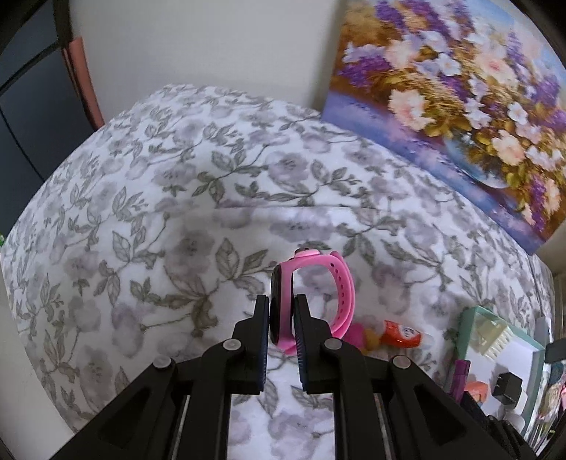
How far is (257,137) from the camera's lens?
363 mm

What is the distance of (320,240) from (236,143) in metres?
0.217

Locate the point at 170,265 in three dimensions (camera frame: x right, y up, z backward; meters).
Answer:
(-0.128, -0.039, -0.233)

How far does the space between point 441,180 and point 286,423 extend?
0.456 metres

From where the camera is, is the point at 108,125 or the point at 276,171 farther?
the point at 108,125

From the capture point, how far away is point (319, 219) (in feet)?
0.886

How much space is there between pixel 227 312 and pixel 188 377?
0.527 ft

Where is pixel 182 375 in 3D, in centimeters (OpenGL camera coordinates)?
(-3.3, -4.8, -5.8)

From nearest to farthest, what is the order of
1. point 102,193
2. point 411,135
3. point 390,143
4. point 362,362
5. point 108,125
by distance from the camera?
point 362,362 → point 102,193 → point 411,135 → point 390,143 → point 108,125

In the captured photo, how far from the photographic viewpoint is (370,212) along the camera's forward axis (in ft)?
0.896

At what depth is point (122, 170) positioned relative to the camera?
31.4cm

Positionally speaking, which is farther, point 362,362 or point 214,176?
point 214,176

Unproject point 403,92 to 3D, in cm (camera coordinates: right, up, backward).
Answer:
(20.6, 23.9, -29.2)

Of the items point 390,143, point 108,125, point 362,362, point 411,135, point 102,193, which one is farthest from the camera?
point 108,125

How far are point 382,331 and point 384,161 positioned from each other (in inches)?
11.31

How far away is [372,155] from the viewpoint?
35.9cm

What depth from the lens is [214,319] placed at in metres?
0.207

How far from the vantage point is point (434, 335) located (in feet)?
0.673

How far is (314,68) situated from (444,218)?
38.0cm

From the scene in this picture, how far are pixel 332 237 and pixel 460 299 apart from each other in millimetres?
206

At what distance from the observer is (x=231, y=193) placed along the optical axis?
294mm

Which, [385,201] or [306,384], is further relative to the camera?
[385,201]

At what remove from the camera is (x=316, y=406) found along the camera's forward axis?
0.546 ft
